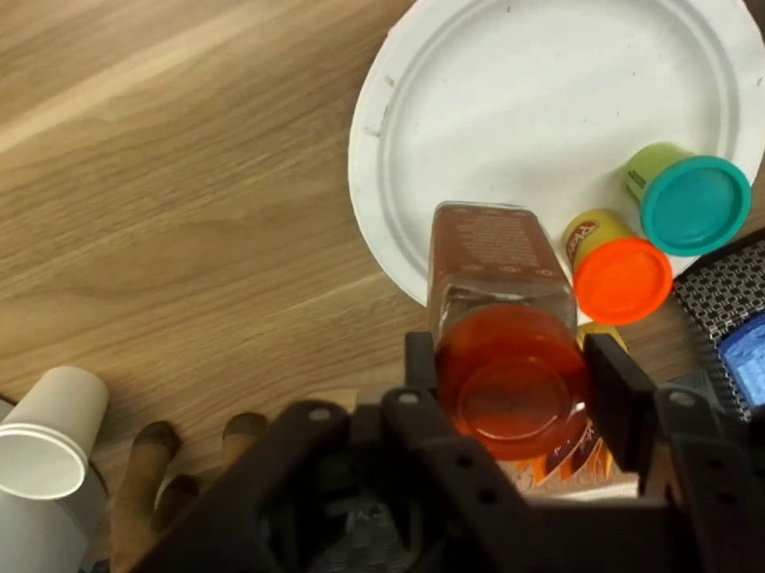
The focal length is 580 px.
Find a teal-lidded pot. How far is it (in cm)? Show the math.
Position in the image: (690, 189)
Opposite edges: (668, 253), (697, 155)
Size in the image = sqrt((697 - 668)**2 + (253 - 155)**2) = 102 px
True size ~ 5.0 cm
Distance from the camera = focal length * true size / size in the image = 580 * 5.0 / 102 = 28.4 cm
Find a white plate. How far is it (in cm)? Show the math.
Position in the image: (523, 90)
Opposite edges: (349, 177), (760, 35)
Size in the image = sqrt((760 - 349)**2 + (177 - 35)**2) = 435 px
True size ~ 20.7 cm
Distance from the camera = focal length * true size / size in the image = 580 * 20.7 / 435 = 27.6 cm
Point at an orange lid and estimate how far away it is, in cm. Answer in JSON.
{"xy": [622, 279], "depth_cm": 30.8}
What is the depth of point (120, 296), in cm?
36.6
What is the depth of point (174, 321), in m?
0.378
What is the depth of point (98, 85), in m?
0.295
